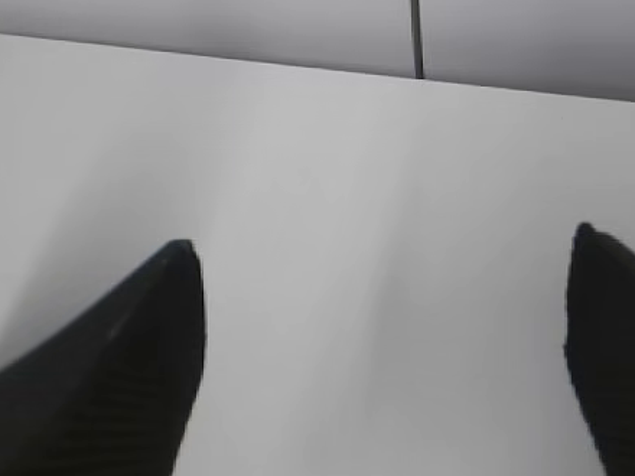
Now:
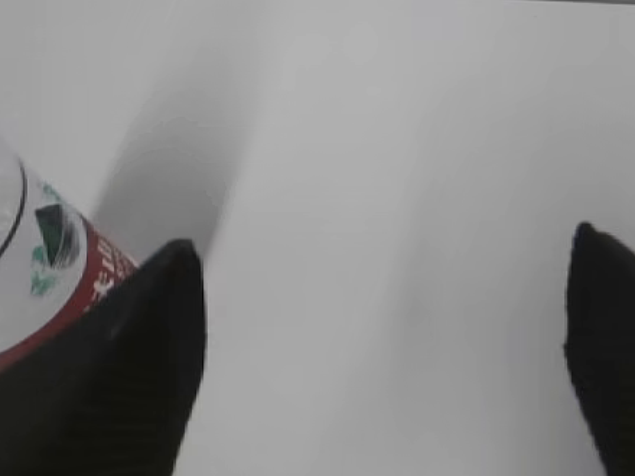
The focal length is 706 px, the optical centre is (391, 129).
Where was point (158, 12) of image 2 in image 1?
[100, 89]
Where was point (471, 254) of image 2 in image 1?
[472, 460]
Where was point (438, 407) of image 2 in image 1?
out of view
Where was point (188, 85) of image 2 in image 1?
[126, 189]
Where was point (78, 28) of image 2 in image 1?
[3, 105]
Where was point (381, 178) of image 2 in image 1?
[359, 335]
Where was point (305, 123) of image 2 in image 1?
[266, 250]
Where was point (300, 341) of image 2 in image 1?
out of view
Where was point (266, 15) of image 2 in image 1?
[230, 99]
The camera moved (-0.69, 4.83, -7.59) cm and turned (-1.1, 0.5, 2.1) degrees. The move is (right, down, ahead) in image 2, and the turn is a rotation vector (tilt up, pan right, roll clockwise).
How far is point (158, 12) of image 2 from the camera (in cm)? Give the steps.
In image 1: (100, 89)
Lens distortion: small
With the camera's turn undone = (100, 89) rotated by (1.1, -0.5, -2.1) degrees = (91, 86)
Shift in y = 86 − 12 = 74 px
Pixels from centre = 86 − 129 = -43 px
Depth = (focal length × move down − pixels from centre × move ahead) / shift = (706 × 4.83 − (-43) × (-7.59)) / 74 = (3409.98 − 326.37) / 74 = 3083.61 / 74 = 41.7 cm
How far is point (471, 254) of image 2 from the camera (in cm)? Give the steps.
In image 1: (472, 460)
Lens distortion: small
With the camera's turn undone = (472, 460) rotated by (1.1, -0.5, -2.1) degrees = (477, 440)
Shift in y = 440 − 254 = 186 px
Pixels from centre = 440 − 129 = 311 px
Depth = (focal length × move down − pixels from centre × move ahead) / shift = (706 × 4.83 − 311 × (-7.59)) / 186 = (3409.98 − (-2360.49)) / 186 = 5770.47 / 186 = 31.0 cm
